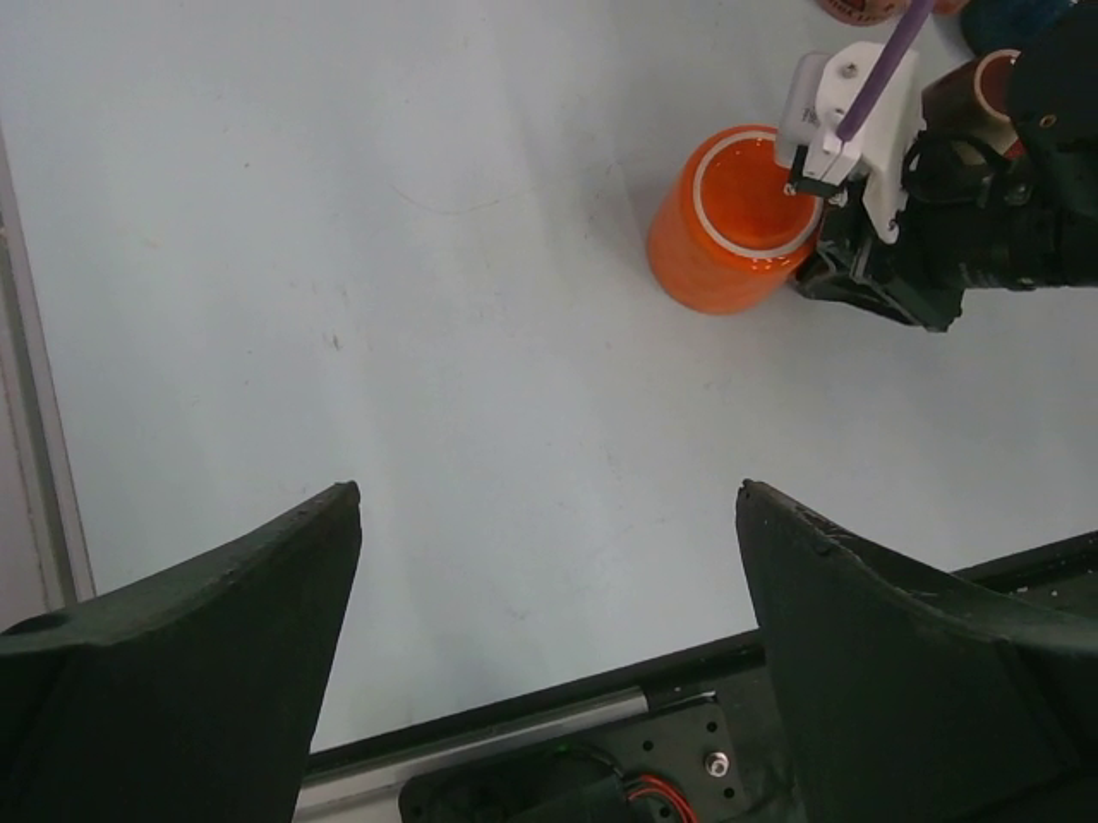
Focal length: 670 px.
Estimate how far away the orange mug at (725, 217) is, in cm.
35.9
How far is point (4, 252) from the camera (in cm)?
40.4
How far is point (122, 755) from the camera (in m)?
0.068
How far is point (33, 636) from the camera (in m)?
0.068
